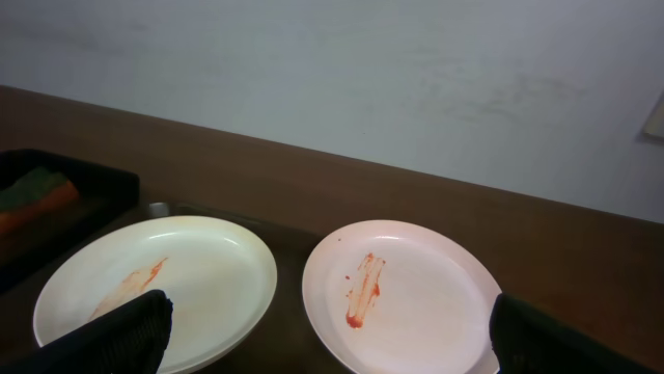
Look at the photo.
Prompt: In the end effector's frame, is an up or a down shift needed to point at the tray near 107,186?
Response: down

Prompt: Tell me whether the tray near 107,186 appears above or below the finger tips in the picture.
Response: Above

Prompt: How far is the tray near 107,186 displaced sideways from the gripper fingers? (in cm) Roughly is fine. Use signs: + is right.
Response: -28

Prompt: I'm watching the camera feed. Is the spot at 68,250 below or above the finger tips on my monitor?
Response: Above

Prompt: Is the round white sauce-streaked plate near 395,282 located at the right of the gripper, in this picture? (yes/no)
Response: Yes

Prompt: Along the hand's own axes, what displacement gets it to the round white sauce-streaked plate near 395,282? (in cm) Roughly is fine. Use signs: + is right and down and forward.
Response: (7, 16, 20)

